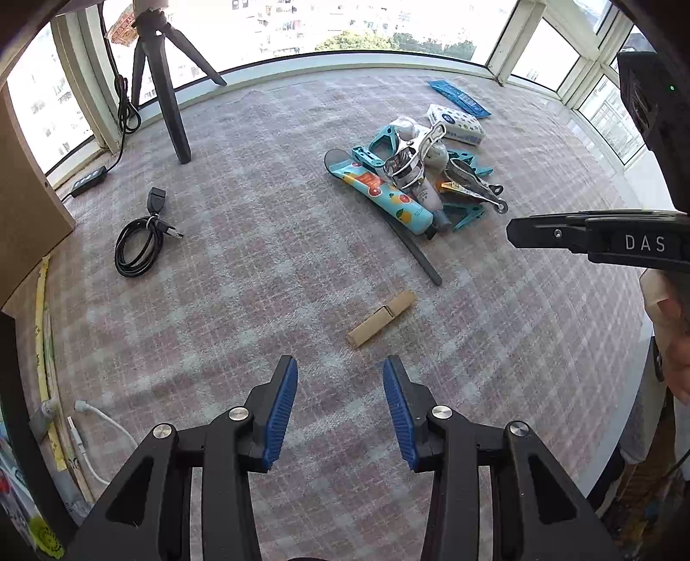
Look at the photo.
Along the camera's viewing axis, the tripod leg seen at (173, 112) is 18.4 cm out.
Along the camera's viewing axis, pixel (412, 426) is 7.1 cm out.
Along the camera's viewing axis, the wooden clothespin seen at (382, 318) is 18.9 cm out.
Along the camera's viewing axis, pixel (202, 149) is 24.1 cm out.
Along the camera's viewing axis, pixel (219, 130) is 25.4 cm out.
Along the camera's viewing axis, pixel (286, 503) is 14.4 cm out.
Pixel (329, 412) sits 17.3 cm from the camera.
